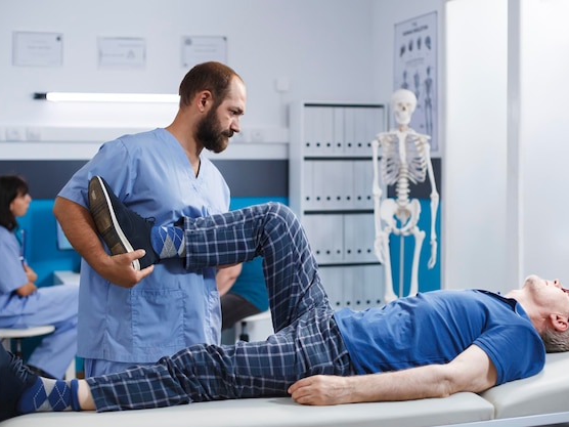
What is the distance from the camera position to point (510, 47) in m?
3.22

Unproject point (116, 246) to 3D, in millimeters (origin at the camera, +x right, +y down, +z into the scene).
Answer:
(-438, 85, 2299)

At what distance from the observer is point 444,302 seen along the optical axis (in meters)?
2.37

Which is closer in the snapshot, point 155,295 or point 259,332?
point 155,295

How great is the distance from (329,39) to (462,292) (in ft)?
10.6

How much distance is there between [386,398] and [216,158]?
3143 mm

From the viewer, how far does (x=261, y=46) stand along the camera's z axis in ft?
17.2

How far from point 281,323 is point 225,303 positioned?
5.59ft

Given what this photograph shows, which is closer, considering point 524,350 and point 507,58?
point 524,350

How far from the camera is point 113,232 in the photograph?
7.50 feet

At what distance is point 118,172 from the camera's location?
238 centimetres

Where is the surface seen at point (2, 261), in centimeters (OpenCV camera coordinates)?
(-132, 23, 414)

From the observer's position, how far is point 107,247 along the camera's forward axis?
237cm

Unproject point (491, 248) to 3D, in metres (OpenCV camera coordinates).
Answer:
(0.85, 0.14, 3.63)

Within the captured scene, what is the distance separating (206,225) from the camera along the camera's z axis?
242 centimetres

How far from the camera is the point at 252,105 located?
17.2 feet

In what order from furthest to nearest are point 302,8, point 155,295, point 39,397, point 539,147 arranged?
point 302,8 > point 539,147 > point 155,295 > point 39,397

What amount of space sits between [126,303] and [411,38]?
304 cm

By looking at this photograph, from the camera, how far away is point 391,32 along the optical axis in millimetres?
5181

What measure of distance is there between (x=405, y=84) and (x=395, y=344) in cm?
296

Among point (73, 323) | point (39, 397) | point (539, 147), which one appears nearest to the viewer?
point (39, 397)

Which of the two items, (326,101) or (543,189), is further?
(326,101)

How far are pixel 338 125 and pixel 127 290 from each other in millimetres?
2840
